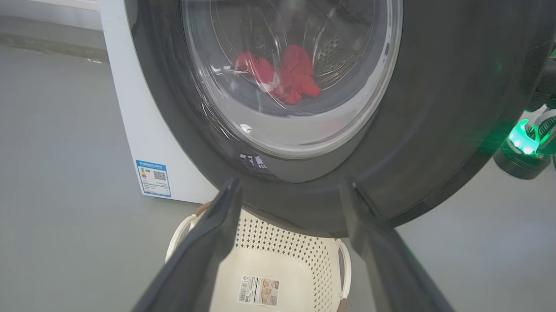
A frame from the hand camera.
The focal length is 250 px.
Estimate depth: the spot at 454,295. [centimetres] 57.2 centimetres
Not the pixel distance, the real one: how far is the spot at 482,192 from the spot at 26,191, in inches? 55.7 inches
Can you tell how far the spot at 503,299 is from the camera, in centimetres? 57.9 centimetres
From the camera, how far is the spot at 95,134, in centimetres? 81.6 centimetres
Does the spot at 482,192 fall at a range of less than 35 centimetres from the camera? No
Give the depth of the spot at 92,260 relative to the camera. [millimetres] 540 millimetres
